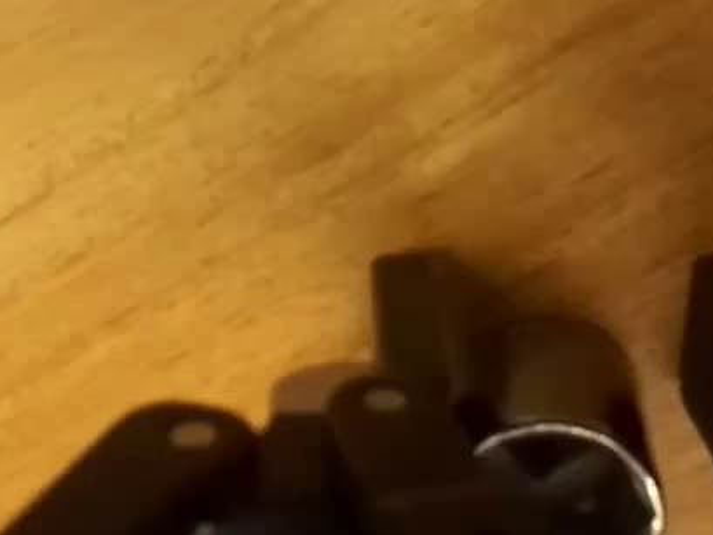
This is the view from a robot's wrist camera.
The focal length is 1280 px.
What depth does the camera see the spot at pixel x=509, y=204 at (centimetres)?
16.5 cm.
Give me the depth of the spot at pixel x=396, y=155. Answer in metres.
0.164 m.
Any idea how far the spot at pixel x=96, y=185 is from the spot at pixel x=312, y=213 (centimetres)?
2.9 cm.
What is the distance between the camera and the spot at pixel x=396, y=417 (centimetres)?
12.4 cm.
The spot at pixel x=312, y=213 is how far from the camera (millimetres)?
169 mm.
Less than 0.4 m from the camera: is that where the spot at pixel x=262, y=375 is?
Yes.
